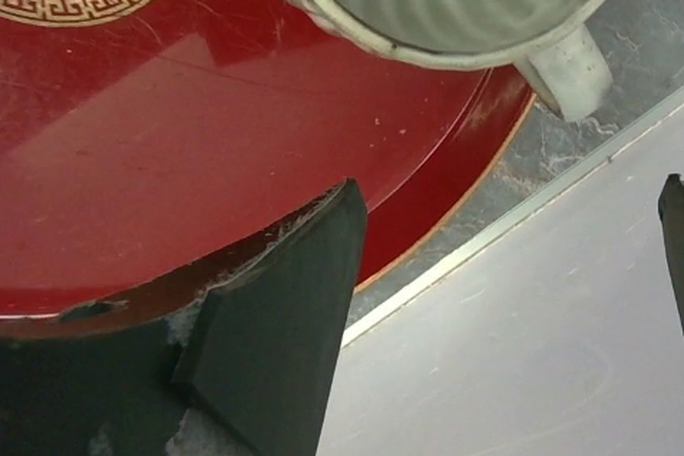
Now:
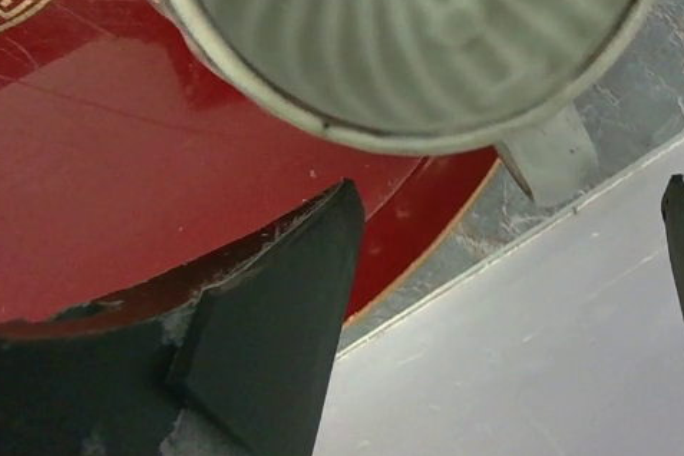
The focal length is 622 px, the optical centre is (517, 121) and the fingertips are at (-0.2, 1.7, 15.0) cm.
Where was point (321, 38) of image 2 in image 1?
out of view
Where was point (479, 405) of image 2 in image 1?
[532, 327]
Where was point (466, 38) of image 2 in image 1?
out of view
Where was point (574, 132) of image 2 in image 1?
[589, 53]
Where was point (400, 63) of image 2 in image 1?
[444, 12]
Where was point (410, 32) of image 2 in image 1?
out of view
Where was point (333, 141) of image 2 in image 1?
[399, 60]
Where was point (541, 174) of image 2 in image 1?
[566, 89]
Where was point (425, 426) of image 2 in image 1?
[485, 349]
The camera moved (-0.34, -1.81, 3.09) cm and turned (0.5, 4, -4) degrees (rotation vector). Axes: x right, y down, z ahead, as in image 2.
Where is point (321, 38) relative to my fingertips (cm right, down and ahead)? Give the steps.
In image 1: out of view, so can't triangulate
Depth by eye ≈ 14.6 cm
Right of the camera = (x − centre x) × depth / focal length = (321 − 517) × 14.6 / 622 = -4.6 cm
Down from the camera = (y − centre y) × depth / focal length = (38 − 121) × 14.6 / 622 = -1.9 cm
Offset = (right, down, depth) − fingertips = (-4.6, -1.9, 14.6) − (-0.2, 1.7, 15.0) = (-4.4, -3.6, -0.4) cm
Would closing now pinch that exact spot? no
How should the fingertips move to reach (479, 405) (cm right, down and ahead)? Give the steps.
In image 1: (532, 327)
Lens distortion: small
Corrected for the turn = (532, 327) rotated by (-0.5, -4, 4) degrees = (474, 332)
Disparity in y = 332 − 405 = -73 px
Pixels from centre = 332 − 121 = 211 px
Depth = (focal length × move down − pixels from centre × move ahead) / disparity = (622 × (-1.81) − 211 × 3.09) / (-73) = (-1125.82 − 651.99) / (-73) = -1777.81 / (-73) = 24.4 cm
Right of the camera = (x − centre x) × depth / focal length = (479 − 517) × 24.4 / 622 = -1.5 cm
Down from the camera = (y − centre y) × depth / focal length = (405 − 121) × 24.4 / 622 = 11.1 cm
Offset = (right, down, depth) − fingertips = (-1.5, 11.1, 24.4) − (-0.2, 1.7, 15.0) = (-1.3, 9.4, 9.4) cm
Would closing now pinch that exact spot? no
